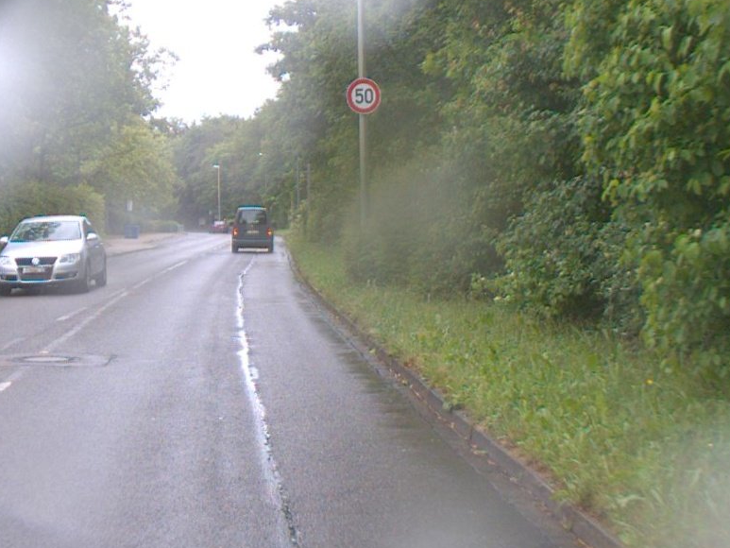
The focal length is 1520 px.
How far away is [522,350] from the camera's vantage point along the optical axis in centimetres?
1251

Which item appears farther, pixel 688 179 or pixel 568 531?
pixel 688 179

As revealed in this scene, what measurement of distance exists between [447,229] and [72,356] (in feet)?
16.4

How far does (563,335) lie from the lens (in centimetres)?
1311

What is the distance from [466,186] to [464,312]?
234cm

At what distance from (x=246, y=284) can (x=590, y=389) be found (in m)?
16.8

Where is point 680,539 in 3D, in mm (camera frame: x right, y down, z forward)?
(1291, 1037, 6519)

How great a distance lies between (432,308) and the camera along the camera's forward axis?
17.9m

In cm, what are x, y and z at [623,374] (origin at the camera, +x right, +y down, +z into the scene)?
(175, 65, 1066)

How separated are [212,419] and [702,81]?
456 cm

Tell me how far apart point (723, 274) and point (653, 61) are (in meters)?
1.23

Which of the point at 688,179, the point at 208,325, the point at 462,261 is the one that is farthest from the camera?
the point at 208,325

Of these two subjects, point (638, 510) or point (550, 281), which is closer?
point (638, 510)

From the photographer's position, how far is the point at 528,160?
47.0ft

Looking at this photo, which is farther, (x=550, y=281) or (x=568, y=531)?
(x=550, y=281)

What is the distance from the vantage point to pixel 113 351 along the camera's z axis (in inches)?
636

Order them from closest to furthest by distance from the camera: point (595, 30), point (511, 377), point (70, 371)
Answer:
point (595, 30) → point (511, 377) → point (70, 371)

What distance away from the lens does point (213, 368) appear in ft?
48.3

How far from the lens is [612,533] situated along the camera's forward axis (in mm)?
7414

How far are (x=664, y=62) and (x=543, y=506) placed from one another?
2.56 m

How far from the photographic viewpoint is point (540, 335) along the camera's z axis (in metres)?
13.9

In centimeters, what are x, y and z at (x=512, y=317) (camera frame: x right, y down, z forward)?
(146, 42, 1551)

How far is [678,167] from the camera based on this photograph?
886 cm
